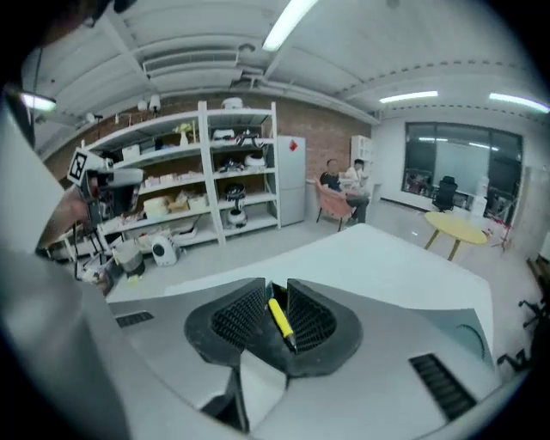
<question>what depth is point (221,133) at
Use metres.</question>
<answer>1.55m</answer>
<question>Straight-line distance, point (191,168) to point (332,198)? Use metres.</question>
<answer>2.52m</answer>
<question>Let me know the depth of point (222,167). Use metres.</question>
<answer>1.74m</answer>
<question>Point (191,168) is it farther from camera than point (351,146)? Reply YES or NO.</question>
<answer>NO</answer>
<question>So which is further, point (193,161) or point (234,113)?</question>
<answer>point (193,161)</answer>
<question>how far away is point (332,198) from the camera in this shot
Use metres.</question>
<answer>2.10m</answer>
